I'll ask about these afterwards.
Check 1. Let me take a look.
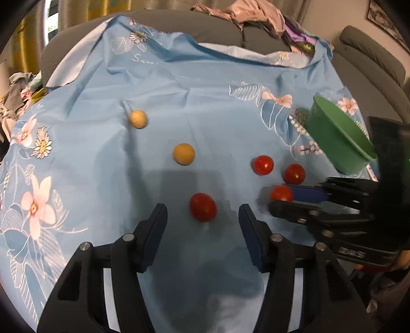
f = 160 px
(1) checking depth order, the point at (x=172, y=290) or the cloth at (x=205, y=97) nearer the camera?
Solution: point at (x=172, y=290)
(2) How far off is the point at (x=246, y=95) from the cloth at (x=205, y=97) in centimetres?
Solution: 9.3
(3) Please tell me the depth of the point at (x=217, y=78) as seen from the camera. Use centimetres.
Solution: 35.1
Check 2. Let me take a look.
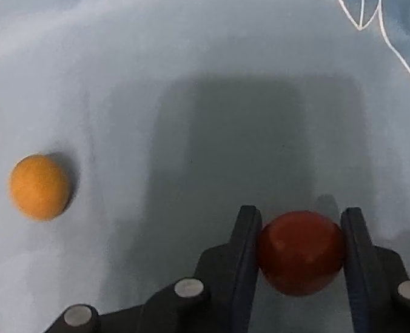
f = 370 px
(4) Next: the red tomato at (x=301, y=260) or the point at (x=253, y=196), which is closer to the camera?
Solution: red tomato at (x=301, y=260)
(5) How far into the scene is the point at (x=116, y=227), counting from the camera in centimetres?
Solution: 14.5
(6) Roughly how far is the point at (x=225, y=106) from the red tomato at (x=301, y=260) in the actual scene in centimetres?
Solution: 8.2
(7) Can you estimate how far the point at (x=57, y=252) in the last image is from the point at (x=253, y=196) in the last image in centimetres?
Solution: 8.5
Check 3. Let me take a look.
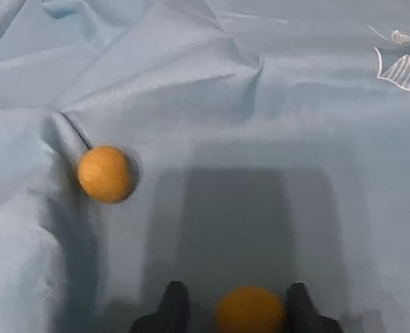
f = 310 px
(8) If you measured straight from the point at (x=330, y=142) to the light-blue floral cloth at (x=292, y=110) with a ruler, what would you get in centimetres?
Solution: 2.8
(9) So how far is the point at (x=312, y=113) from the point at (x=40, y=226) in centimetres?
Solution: 14.9
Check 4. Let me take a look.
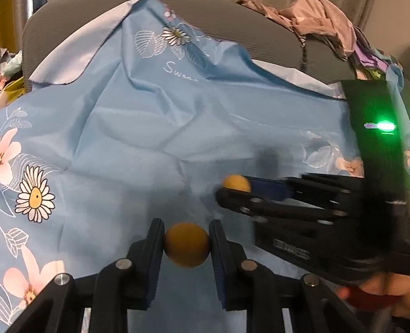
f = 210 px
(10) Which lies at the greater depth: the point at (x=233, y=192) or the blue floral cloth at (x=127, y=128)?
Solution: blue floral cloth at (x=127, y=128)
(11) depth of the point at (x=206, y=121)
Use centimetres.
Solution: 28.6
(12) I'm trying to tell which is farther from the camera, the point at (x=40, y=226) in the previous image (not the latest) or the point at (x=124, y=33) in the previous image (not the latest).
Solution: point at (x=124, y=33) in the previous image (not the latest)
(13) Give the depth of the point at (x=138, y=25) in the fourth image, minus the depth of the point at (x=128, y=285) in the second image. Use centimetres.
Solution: 20.5
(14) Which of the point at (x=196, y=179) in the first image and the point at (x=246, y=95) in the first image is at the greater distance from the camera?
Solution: point at (x=246, y=95) in the first image
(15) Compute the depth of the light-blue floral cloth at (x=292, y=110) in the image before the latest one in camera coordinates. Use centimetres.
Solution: 16.9
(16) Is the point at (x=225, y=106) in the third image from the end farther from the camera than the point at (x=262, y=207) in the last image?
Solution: yes
